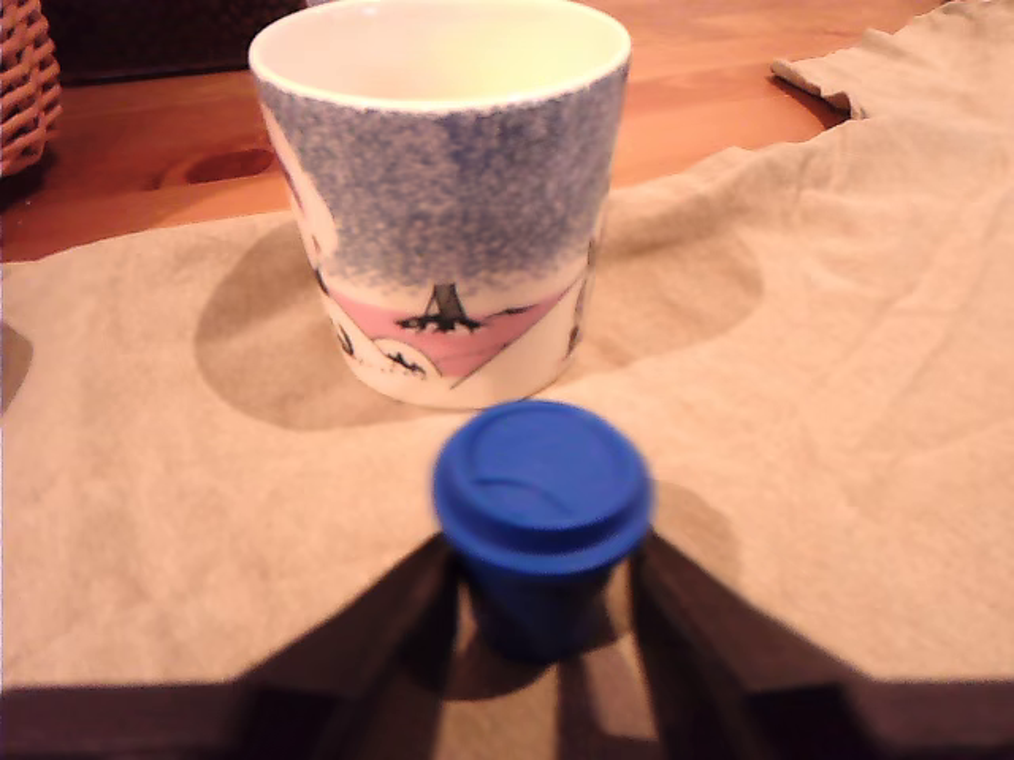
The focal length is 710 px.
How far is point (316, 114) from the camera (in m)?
0.13
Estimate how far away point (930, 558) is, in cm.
14.6
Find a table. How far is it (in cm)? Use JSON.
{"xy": [173, 160], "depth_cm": 29.7}
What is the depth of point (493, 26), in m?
0.18
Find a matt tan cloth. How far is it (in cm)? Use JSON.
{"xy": [824, 396], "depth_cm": 18.4}
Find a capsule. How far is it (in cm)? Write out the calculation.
Position in the image: (542, 502)
Edges: (463, 559), (652, 482)
Size in pixels = √((652 − 463)² + (559 − 482)²) = 204 px
True size ≈ 3.1 cm
Depth = focal length × true size ÷ size in pixels = 710 × 3.1 ÷ 204 = 10.8 cm
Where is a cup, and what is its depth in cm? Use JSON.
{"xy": [446, 205], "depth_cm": 13.9}
